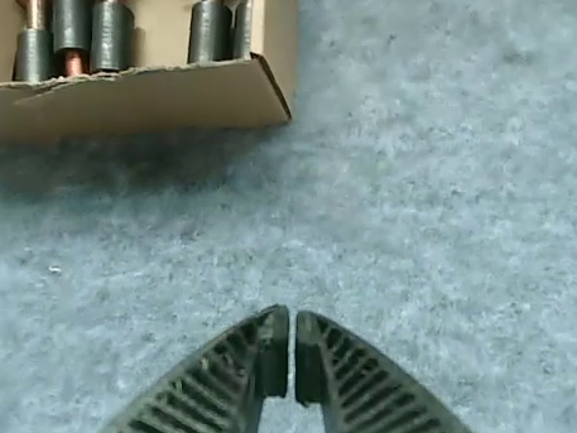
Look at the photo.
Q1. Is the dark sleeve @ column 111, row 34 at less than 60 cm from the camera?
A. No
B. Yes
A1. B

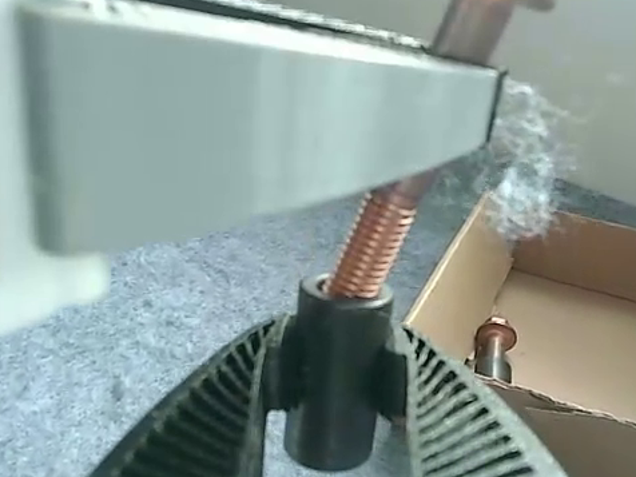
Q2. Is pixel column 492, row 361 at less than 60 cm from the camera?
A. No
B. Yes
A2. B

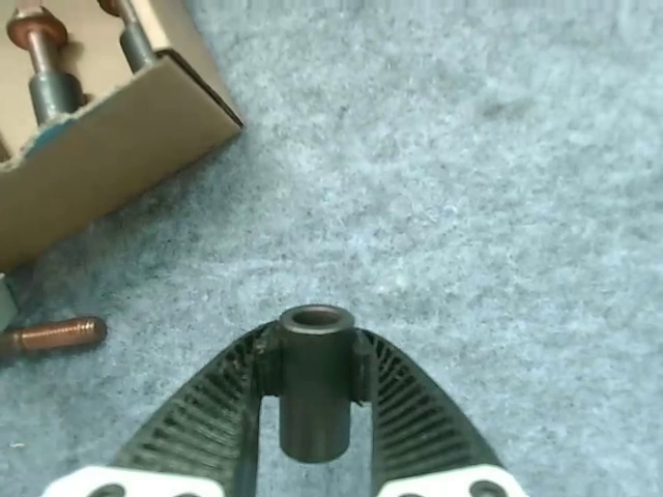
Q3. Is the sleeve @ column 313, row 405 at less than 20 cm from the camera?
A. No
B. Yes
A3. B

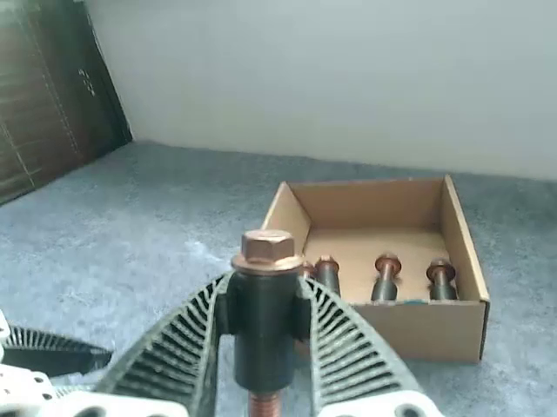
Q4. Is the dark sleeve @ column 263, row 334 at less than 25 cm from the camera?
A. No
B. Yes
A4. B

